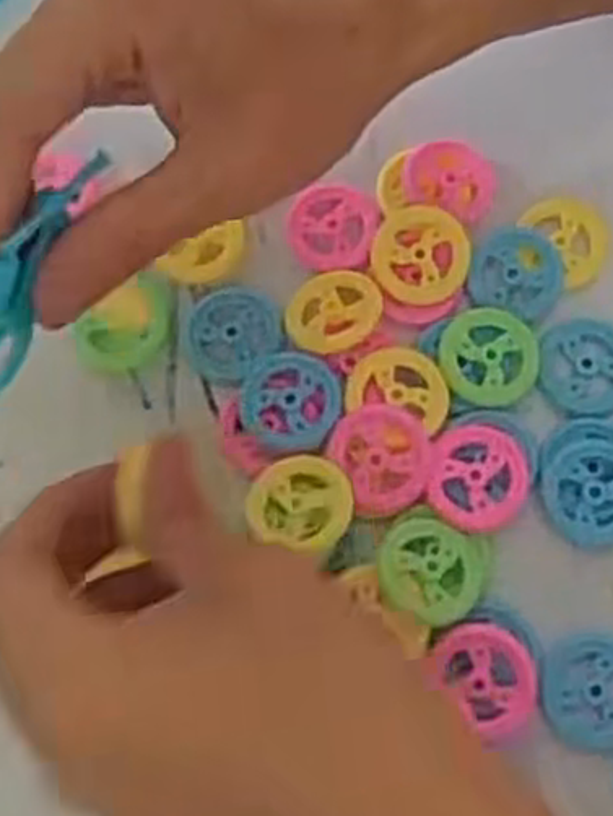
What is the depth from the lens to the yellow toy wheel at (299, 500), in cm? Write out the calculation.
Edge pixels: (244, 505), (354, 505)
True size across the view ≈ 3.0 cm
Size in the image = 354 - 244 = 110 px
Focal length ≈ 1180 px
Distance = focal length * true size / size in the image = 1180 * 3.0 / 110 = 32.2 cm
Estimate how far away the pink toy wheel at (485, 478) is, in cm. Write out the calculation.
Edge pixels: (478, 423), (478, 533)
True size across the view ≈ 3.2 cm
Size in the image = 533 - 423 = 110 px
Distance = focal length * true size / size in the image = 1180 * 3.2 / 110 = 34.3 cm
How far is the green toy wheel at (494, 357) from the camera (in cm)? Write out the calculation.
Edge pixels: (437, 357), (539, 357)
True size across the view ≈ 3.0 cm
Size in the image = 539 - 437 = 102 px
Distance = focal length * true size / size in the image = 1180 * 3.0 / 102 = 34.7 cm
